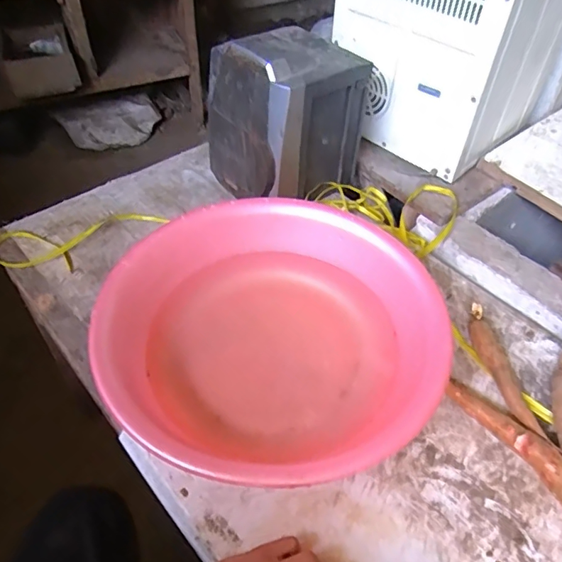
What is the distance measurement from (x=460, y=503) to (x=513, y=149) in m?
0.680

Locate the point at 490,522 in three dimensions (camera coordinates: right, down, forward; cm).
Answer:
(23.5, 27.1, 55.0)

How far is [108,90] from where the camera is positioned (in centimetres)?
203.0

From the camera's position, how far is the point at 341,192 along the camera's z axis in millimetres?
902

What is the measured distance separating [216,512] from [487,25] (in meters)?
0.751

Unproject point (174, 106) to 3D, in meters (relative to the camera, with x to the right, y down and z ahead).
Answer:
(-0.494, -0.811, 2.284)

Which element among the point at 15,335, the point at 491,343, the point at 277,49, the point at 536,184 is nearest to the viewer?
the point at 491,343

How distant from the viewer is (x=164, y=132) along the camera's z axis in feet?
7.305

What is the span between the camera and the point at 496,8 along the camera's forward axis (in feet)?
2.262

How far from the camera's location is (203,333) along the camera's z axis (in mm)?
688

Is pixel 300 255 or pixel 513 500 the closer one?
pixel 513 500

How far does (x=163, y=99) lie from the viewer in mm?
2274

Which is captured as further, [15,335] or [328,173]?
[15,335]

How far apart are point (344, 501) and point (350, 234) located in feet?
1.177

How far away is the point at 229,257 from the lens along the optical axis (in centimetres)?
73.9

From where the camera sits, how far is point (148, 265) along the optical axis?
2.240ft

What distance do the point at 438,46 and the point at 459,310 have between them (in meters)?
0.426

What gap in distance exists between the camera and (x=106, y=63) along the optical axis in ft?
6.564

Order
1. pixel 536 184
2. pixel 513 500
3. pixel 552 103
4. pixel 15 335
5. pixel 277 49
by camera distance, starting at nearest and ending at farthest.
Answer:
pixel 513 500 < pixel 277 49 < pixel 536 184 < pixel 552 103 < pixel 15 335

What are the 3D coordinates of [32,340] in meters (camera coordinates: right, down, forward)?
(-0.612, 0.146, 1.206)

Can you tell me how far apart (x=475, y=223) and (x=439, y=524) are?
0.533 metres

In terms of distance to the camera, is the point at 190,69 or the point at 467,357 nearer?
the point at 467,357

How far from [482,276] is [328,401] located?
375 mm
